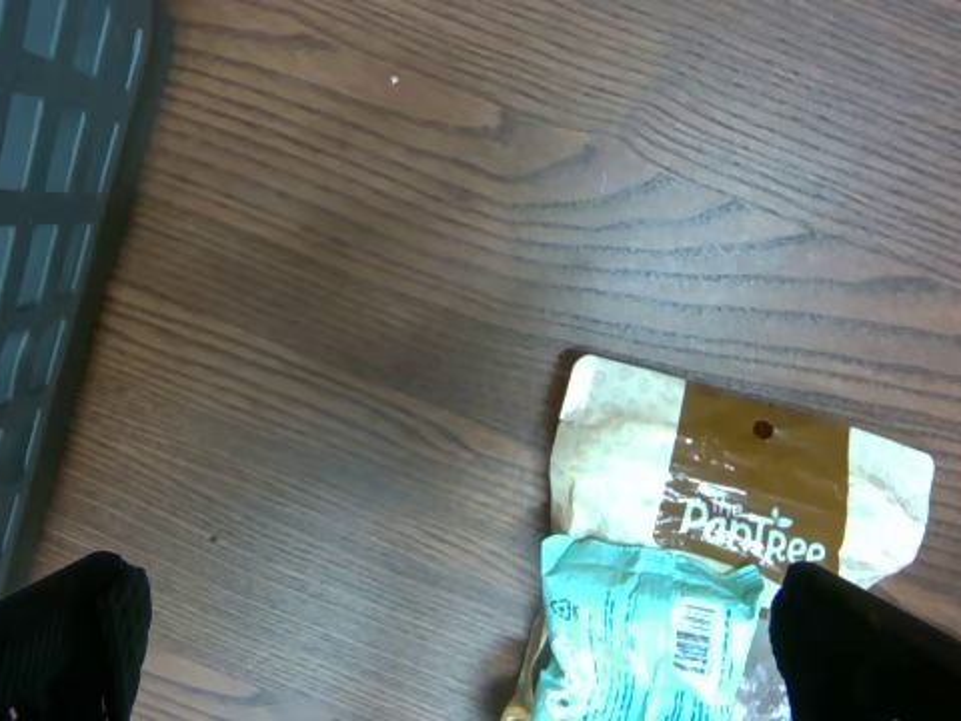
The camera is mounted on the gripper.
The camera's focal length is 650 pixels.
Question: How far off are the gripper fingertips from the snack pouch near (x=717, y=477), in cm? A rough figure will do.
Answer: 18 cm

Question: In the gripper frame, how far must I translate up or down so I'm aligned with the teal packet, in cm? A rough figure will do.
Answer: 12 cm down

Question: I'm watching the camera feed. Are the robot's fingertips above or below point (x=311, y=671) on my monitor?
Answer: above

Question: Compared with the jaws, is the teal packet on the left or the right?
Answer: right

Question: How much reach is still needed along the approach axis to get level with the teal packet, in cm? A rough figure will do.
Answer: 10 cm

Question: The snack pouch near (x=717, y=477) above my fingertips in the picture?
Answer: yes

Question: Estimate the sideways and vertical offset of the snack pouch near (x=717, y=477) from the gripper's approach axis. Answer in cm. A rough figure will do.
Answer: 10 cm right, 7 cm down

